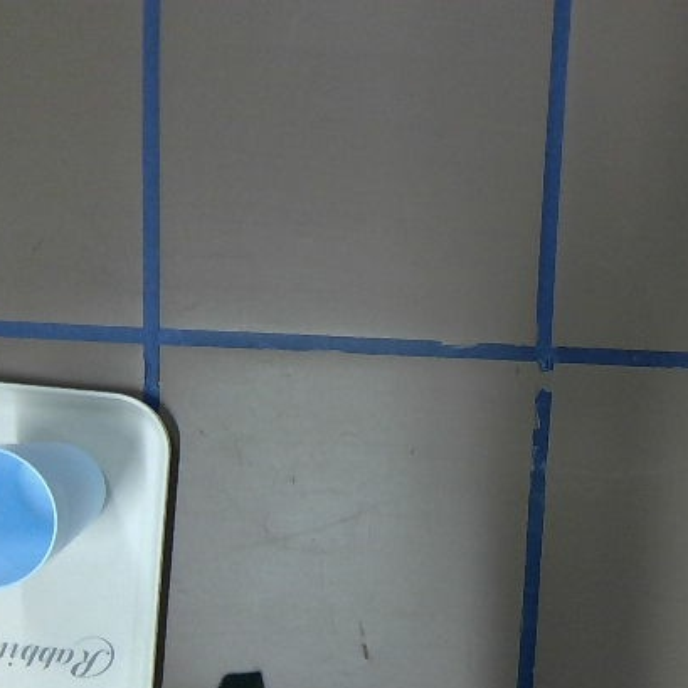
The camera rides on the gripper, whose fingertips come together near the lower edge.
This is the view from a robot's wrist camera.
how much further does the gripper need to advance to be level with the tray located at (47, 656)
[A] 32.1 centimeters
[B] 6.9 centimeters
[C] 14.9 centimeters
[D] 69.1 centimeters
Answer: A
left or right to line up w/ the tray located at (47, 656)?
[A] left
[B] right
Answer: A
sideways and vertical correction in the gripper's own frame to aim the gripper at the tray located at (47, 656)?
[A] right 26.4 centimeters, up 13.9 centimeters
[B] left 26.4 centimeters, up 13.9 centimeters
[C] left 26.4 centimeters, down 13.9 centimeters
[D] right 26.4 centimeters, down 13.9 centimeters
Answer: C
